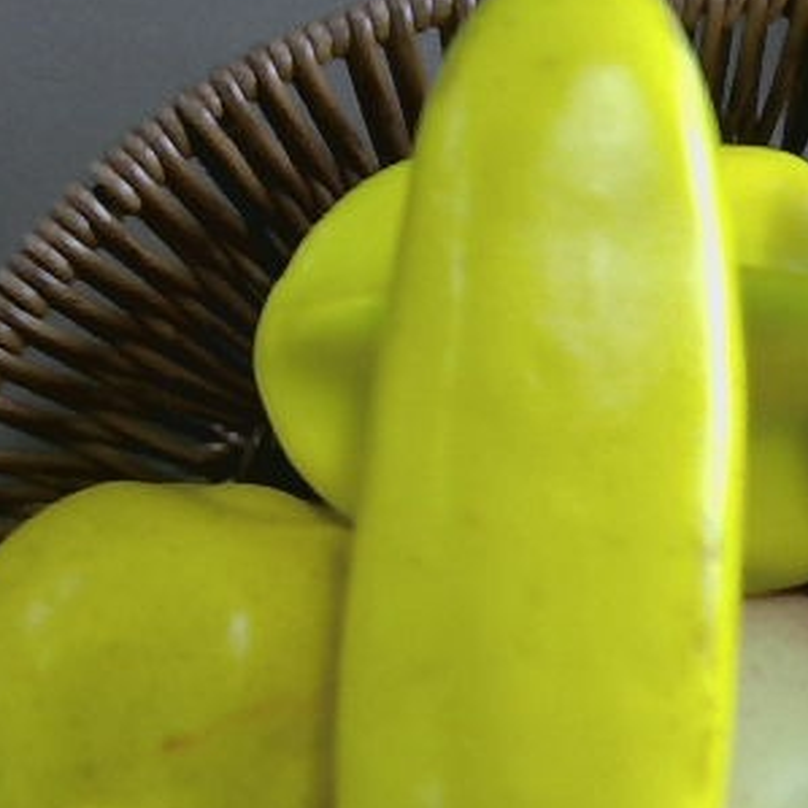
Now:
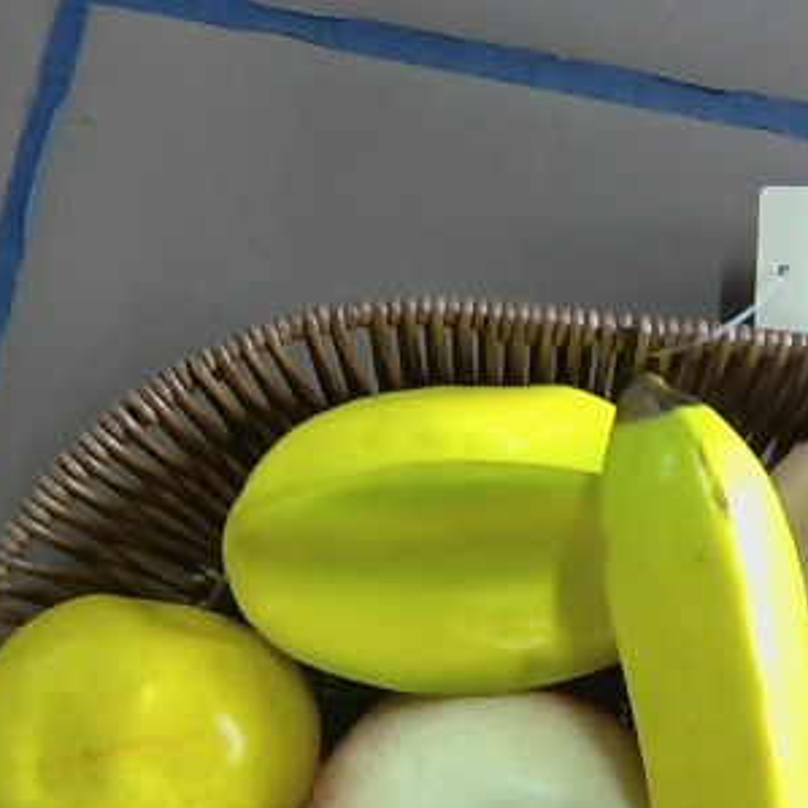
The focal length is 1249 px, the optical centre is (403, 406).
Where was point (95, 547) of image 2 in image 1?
[66, 416]
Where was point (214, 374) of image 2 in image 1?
[221, 122]
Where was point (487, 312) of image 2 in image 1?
out of view
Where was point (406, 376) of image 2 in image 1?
hidden
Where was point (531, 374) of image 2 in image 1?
hidden
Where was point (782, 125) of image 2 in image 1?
out of view
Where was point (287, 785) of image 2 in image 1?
hidden
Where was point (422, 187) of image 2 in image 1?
out of view
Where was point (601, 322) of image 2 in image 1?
out of view
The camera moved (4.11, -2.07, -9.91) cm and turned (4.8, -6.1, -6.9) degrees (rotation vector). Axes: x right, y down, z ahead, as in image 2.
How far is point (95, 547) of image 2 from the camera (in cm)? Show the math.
In image 1: (66, 416)
Lens distortion: small
With the camera's turn undone = (66, 416) rotated by (-4.8, 6.1, 6.9) degrees = (199, 487)
Disparity in x = 199 − 95 = 104 px
Pixels from centre = 199 − 403 = -204 px
Depth = (focal length × move right − pixels from centre × move ahead) ÷ disparity = (1249 × 4.11 − (-204) × (-9.91)) ÷ 104 = (5133.39 − 2021.64) ÷ 104 = 3111.75 ÷ 104 = 29.9 cm
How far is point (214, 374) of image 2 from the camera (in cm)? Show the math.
In image 1: (221, 122)
Lens distortion: small
With the camera's turn undone = (221, 122) rotated by (-4.8, 6.1, 6.9) degrees = (385, 221)
Disparity in x = 385 − 214 = 171 px
Pixels from centre = 385 − 403 = -18 px
Depth = (focal length × move right − pixels from centre × move ahead) ÷ disparity = (1249 × 4.11 − (-18) × (-9.91)) ÷ 171 = (5133.39 − 178.38) ÷ 171 = 4955.01 ÷ 171 = 29.0 cm
